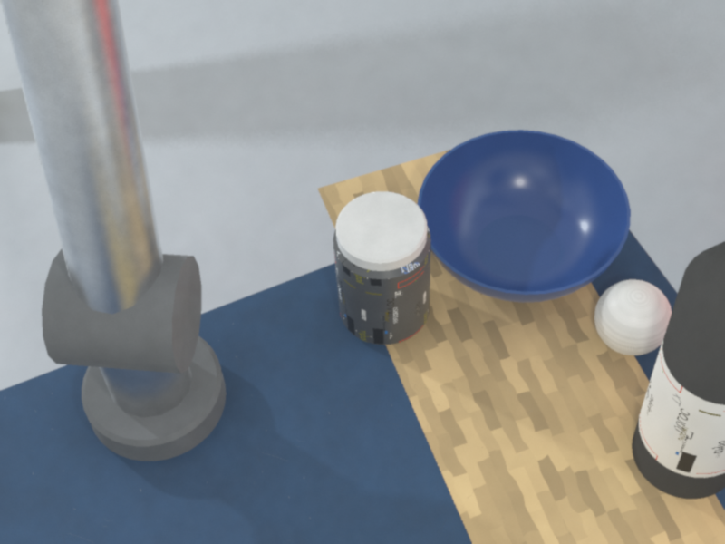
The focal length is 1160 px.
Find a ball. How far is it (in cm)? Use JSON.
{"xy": [633, 317], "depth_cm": 99.7}
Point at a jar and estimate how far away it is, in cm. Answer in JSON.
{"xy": [382, 267], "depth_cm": 96.6}
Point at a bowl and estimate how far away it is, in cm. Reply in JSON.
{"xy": [524, 215], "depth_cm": 113.9}
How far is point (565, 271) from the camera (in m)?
1.095
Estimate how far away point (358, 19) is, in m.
2.310
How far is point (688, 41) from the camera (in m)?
2.238
